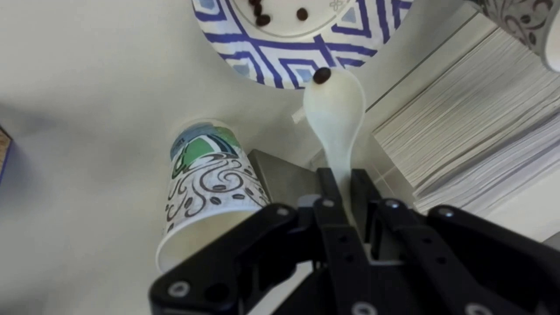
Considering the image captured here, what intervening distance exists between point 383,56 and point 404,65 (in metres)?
0.029

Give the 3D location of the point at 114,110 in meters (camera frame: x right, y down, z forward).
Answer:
(-0.129, -0.037, 0.247)

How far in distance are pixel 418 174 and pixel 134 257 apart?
326 millimetres

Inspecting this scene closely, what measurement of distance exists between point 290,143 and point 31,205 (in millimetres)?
241

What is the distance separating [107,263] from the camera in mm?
372

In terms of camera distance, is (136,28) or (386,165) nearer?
(136,28)

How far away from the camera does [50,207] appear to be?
29.2cm

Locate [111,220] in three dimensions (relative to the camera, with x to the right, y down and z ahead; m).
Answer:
(-0.174, 0.063, 0.327)

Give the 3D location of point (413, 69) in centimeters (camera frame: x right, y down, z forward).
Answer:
(12.6, -8.6, 30.9)

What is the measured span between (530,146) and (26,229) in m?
0.428

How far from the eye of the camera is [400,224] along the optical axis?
110mm

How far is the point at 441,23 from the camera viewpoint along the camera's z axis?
28.3cm

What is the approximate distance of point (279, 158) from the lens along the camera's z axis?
1.106 ft

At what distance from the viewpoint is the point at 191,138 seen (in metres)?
0.256

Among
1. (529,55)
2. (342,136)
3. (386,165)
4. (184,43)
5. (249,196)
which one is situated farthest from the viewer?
(386,165)

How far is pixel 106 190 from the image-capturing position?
0.977 ft

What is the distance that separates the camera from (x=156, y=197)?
0.323 m

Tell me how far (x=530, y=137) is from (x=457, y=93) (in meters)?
0.078

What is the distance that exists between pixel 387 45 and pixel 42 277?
1.415 feet

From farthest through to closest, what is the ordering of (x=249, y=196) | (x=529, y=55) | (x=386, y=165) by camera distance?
(x=386, y=165) > (x=529, y=55) > (x=249, y=196)

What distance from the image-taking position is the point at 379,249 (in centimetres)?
12.7

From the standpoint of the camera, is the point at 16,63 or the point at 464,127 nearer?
the point at 16,63

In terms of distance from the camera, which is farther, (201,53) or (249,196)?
(201,53)
